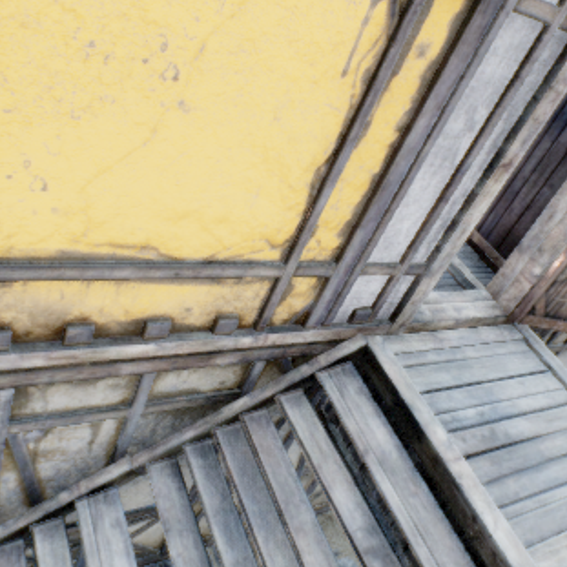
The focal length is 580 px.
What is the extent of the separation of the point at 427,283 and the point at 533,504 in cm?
154

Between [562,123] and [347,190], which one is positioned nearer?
[347,190]

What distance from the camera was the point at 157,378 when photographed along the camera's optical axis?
3.68 meters

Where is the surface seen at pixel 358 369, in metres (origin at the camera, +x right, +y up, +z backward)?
(0.55, -0.61, -4.26)

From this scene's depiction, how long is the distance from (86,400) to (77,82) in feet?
6.59

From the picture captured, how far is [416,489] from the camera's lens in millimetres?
3559

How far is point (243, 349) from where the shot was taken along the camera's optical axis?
3.78 metres

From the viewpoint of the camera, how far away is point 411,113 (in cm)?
301

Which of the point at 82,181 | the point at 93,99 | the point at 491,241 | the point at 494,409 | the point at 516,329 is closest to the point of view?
the point at 93,99

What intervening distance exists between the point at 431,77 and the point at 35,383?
262 centimetres

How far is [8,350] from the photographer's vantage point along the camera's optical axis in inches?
118

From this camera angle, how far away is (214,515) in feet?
12.3

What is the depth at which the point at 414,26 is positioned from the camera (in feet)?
8.64

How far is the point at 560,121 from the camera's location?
17.4ft

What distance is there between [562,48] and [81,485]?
4.00 metres

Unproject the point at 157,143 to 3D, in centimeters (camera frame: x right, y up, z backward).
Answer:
(-54, 62, -254)

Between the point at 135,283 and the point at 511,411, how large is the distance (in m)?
2.81

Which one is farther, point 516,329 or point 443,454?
point 516,329

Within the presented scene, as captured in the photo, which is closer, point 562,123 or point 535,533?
point 535,533

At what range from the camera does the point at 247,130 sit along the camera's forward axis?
2.68 meters

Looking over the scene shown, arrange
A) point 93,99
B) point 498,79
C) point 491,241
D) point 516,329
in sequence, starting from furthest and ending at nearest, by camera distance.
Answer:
point 491,241 → point 516,329 → point 498,79 → point 93,99

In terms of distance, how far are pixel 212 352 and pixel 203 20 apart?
2.04m

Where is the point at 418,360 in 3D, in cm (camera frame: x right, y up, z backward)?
(99, -55, -425)
